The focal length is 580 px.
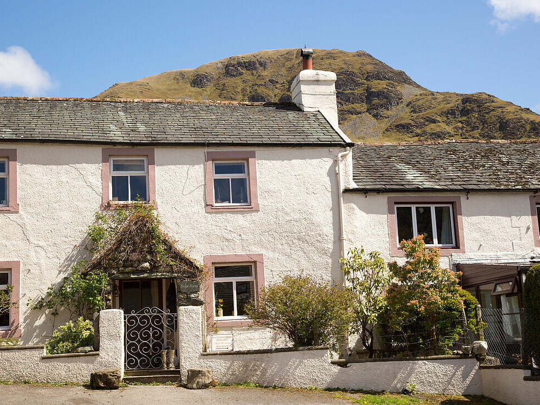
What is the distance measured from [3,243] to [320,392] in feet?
26.7

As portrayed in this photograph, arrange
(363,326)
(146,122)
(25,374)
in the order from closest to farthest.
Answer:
(25,374) → (363,326) → (146,122)

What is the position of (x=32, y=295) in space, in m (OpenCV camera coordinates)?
(-5.52, 2.17, 13.54)

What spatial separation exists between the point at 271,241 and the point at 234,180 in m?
1.92

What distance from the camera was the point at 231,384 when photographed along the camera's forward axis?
37.8ft

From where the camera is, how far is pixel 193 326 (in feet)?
38.0

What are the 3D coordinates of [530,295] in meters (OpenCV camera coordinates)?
(4.76, 1.70, 10.56)

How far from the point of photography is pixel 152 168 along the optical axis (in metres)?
14.7

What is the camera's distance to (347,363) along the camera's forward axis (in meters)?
11.7

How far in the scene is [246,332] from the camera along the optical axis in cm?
1408

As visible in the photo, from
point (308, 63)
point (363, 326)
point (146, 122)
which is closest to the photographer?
point (363, 326)

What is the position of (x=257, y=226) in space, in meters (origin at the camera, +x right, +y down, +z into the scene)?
(-0.31, 0.62, 14.78)

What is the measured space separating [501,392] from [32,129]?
40.5ft

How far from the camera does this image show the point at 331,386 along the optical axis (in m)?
11.6

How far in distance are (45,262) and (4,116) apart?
4.35 meters

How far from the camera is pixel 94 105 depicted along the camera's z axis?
16812 millimetres

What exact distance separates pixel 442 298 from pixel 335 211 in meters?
3.74

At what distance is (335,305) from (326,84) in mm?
8056

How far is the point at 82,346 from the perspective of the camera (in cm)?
1232

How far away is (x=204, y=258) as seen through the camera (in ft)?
47.2

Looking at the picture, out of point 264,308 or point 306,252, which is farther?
point 306,252

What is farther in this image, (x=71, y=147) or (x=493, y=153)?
(x=493, y=153)

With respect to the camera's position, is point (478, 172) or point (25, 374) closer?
point (25, 374)
